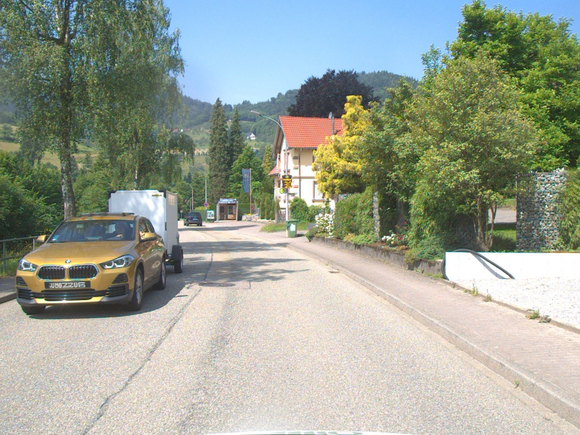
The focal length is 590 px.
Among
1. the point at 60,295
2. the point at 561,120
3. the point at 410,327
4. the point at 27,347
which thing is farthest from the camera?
the point at 561,120

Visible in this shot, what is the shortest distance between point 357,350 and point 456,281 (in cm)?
529

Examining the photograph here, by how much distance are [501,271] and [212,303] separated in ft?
19.4

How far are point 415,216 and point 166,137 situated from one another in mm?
36960

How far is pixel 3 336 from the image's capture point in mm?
7600

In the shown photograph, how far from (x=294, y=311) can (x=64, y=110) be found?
46.0 feet

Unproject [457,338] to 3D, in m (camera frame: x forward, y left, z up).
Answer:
(7.28, -2.07, -1.42)

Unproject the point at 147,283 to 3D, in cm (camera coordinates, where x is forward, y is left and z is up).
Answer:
(1012, 246, -109)

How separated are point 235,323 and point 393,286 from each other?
14.6ft

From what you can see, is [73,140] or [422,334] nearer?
[422,334]

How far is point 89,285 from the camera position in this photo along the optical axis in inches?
356

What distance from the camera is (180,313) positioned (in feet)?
29.8

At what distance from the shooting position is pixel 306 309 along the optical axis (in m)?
9.64

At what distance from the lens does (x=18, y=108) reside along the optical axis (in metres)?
20.0

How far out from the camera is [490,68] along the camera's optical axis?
12.4 metres

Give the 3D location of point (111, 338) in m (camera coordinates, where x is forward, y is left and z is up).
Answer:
(7.31, 2.24, -1.44)

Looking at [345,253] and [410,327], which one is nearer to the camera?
[410,327]

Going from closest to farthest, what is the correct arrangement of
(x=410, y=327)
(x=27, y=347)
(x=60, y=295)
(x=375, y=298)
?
1. (x=27, y=347)
2. (x=410, y=327)
3. (x=60, y=295)
4. (x=375, y=298)

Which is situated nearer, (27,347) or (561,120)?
(27,347)

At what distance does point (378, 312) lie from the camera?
939cm

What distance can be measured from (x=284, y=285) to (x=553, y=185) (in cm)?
640

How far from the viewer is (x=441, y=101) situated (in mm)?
12095

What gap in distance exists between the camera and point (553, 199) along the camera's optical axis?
43.3 ft
